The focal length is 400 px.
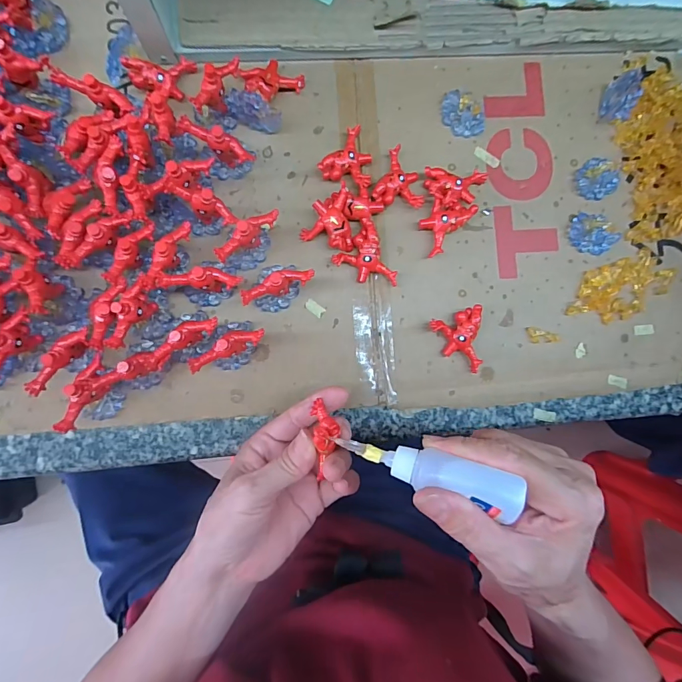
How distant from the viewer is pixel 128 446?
0.30 m

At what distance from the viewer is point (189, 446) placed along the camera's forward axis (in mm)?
300

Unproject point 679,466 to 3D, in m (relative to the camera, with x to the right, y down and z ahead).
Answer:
(0.525, 0.195, 0.624)

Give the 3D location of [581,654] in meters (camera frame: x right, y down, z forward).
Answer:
(0.151, 0.197, 0.253)

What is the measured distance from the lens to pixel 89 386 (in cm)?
24.7

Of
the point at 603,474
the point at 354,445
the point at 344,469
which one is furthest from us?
the point at 603,474

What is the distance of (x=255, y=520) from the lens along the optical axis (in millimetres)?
242

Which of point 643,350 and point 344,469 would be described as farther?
point 643,350

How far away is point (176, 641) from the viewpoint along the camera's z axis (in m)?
0.26

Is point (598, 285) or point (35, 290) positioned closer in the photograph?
point (35, 290)

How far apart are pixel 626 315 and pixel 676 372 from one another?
6.3cm

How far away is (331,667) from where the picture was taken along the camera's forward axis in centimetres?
23.7

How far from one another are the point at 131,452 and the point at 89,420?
37mm

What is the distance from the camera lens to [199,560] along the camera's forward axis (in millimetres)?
244

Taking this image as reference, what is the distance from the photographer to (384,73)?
0.32 metres

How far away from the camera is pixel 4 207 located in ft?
0.80

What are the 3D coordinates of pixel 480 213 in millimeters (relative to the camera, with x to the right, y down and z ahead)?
(110, -100, 317)

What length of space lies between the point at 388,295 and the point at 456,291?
5.3 cm

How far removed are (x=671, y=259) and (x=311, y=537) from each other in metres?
0.39

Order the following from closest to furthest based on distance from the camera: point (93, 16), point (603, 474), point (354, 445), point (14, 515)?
point (354, 445) → point (93, 16) → point (14, 515) → point (603, 474)

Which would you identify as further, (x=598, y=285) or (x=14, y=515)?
(x=14, y=515)

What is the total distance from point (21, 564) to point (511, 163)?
53.93 inches

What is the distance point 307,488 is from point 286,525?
0.087 ft
